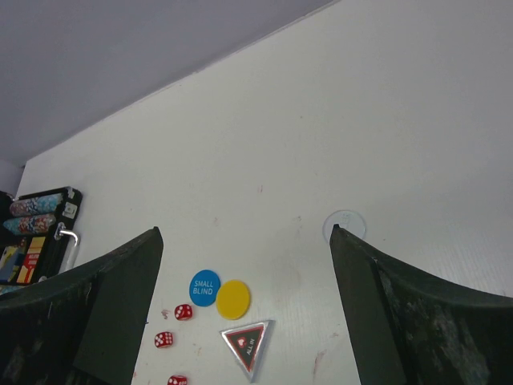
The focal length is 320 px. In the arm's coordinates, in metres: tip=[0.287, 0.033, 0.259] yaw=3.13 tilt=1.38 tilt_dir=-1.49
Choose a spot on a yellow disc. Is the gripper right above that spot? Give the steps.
Yellow disc: at (234, 298)
Where the gripper would land: (357, 305)
Error right in the picture ≈ -0.154 m
Error up in the picture ≈ 0.021 m
Picture right, in the arm's axes = (cos(yaw), sin(yaw)) = (cos(3.13), sin(3.13)) = (-1.000, 0.012)
Picture up, in the arm's axes = (-sin(yaw), cos(yaw)) = (-0.012, -1.000)
Move = error right × picture right + error up × picture up = -0.154 × (-1.000, 0.012) + 0.021 × (-0.012, -1.000) = (0.154, -0.023) m
Target = tip + move = (0.287, 0.033) + (0.154, -0.023) = (0.441, 0.010) m
Distance to move = √(0.154² + (-0.023)²) = 0.156 m
Lined up (within 0.02 m)? 0.156 ≥ 0.02, so no
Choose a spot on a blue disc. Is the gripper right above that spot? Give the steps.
Blue disc: at (205, 284)
Where the gripper would land: (357, 305)
Error right in the picture ≈ -0.201 m
Error up in the picture ≈ 0.044 m
Picture right, in the arm's axes = (cos(yaw), sin(yaw)) = (cos(3.13), sin(3.13)) = (-1.000, 0.012)
Picture up, in the arm's axes = (-sin(yaw), cos(yaw)) = (-0.012, -1.000)
Move = error right × picture right + error up × picture up = -0.201 × (-1.000, 0.012) + 0.044 × (-0.012, -1.000) = (0.200, -0.046) m
Target = tip + move = (0.287, 0.033) + (0.200, -0.046) = (0.487, -0.013) m
Distance to move = √(0.200² + (-0.046)²) = 0.205 m
Lined up (within 0.02 m)? 0.205 ≥ 0.02, so no
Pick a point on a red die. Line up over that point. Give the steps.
Red die: at (163, 338)
Where the gripper would land: (357, 305)
Error right in the picture ≈ -0.267 m
Error up in the picture ≈ -0.024 m
Picture right, in the arm's axes = (cos(yaw), sin(yaw)) = (cos(3.13), sin(3.13)) = (-1.000, 0.012)
Picture up, in the arm's axes = (-sin(yaw), cos(yaw)) = (-0.012, -1.000)
Move = error right × picture right + error up × picture up = -0.267 × (-1.000, 0.012) + (-0.024) × (-0.012, -1.000) = (0.267, 0.021) m
Target = tip + move = (0.287, 0.033) + (0.267, 0.021) = (0.554, 0.054) m
Distance to move = √(0.267² + 0.021²) = 0.268 m
Already lined up (within 0.02 m)? 0.268 ≥ 0.02, so no
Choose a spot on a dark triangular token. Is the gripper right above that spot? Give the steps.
Dark triangular token: at (246, 340)
Where the gripper would land: (357, 305)
Error right in the picture ≈ -0.134 m
Error up in the picture ≈ -0.030 m
Picture right, in the arm's axes = (cos(yaw), sin(yaw)) = (cos(3.13), sin(3.13)) = (-1.000, 0.012)
Picture up, in the arm's axes = (-sin(yaw), cos(yaw)) = (-0.012, -1.000)
Move = error right × picture right + error up × picture up = -0.134 × (-1.000, 0.012) + (-0.030) × (-0.012, -1.000) = (0.134, 0.028) m
Target = tip + move = (0.287, 0.033) + (0.134, 0.028) = (0.421, 0.061) m
Distance to move = √(0.134² + 0.028²) = 0.137 m
Lined up (within 0.02 m)? 0.137 ≥ 0.02, so no
